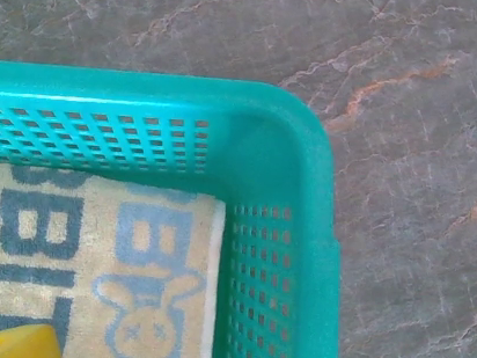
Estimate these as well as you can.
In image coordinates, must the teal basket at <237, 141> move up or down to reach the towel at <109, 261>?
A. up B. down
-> B. down
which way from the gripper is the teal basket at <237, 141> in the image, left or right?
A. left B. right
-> A. left
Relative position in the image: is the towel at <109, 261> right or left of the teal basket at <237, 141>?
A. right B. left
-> B. left
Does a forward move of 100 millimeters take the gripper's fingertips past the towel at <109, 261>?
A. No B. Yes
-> A. No
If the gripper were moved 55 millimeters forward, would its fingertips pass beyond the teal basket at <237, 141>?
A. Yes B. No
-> B. No
